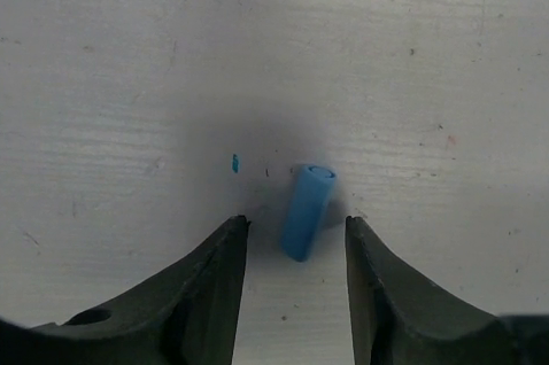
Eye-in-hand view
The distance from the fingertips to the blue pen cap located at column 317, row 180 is 0.017 m.
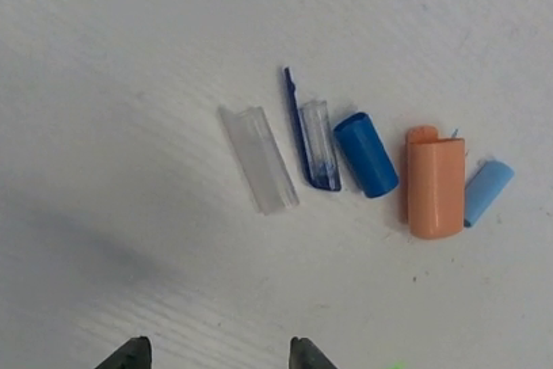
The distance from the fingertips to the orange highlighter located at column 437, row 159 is 0.116 m.
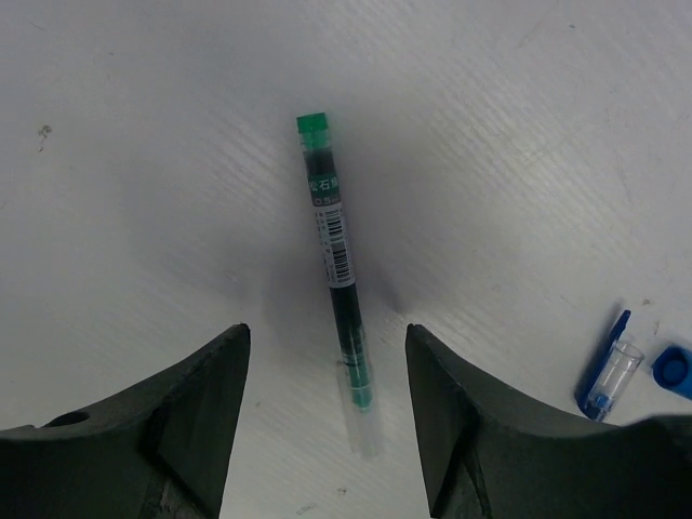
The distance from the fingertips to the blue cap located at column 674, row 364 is 0.131 m.
